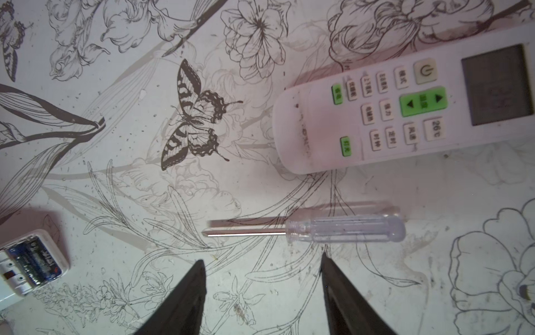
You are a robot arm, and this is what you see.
If the goal is to get the white remote control farther from the photo's vertical midline, should I tap its left or right side? left
After a horizontal flip of this photo, the white remote control would be on which side of the gripper: right or left? left
